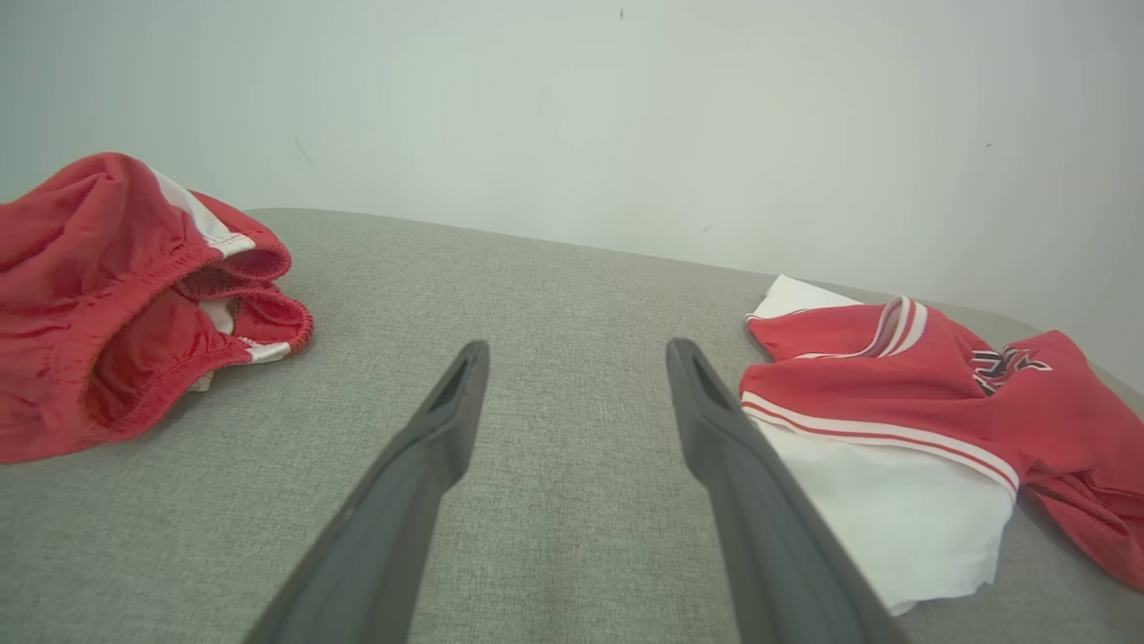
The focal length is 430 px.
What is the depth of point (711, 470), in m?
0.079
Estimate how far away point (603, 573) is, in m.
0.191
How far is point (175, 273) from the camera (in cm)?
20.8
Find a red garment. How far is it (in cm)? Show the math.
Position in the image: (145, 305)
Endpoints: (101, 155), (161, 415)
Size in the image = √((161 − 101)² + (415 − 155)²) = 267 px
Real size ≈ 12.5 cm
Depth = focal length × real size ÷ size in the image = 430 × 12.5 ÷ 267 = 20.1 cm
